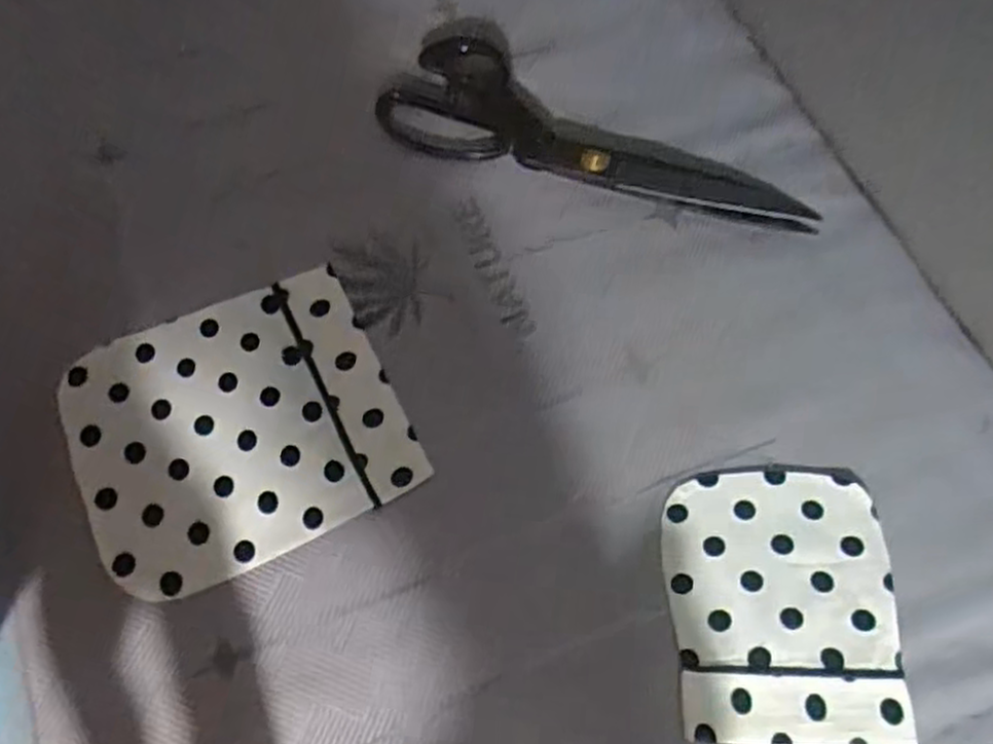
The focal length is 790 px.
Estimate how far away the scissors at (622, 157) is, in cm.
53.2
